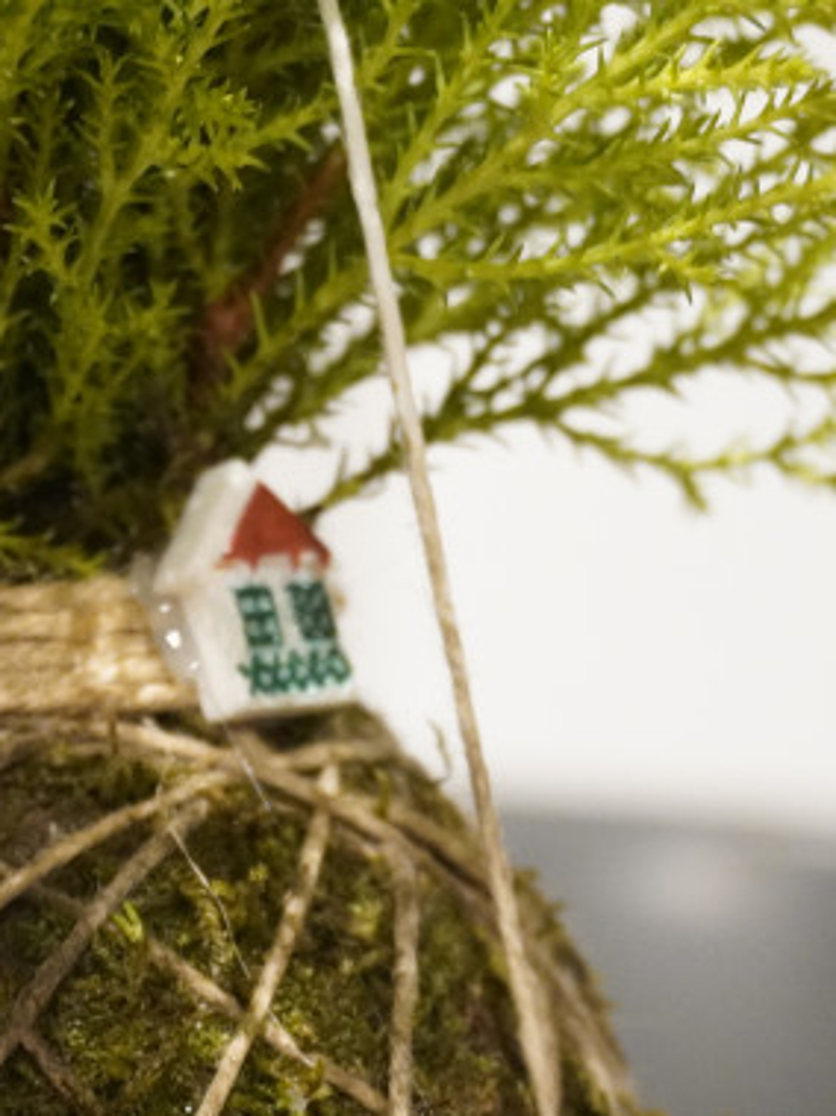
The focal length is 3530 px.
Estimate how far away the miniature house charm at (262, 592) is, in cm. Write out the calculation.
Opposite edges: (215, 466), (267, 716)
Physical span: about 2.1 cm
Span in the image = sqrt((267 - 215)^2 + (716 - 466)^2) = 255 px
Distance = focal length * physical span / span in the image = 3530 * 2.1 / 255 = 29.1 cm
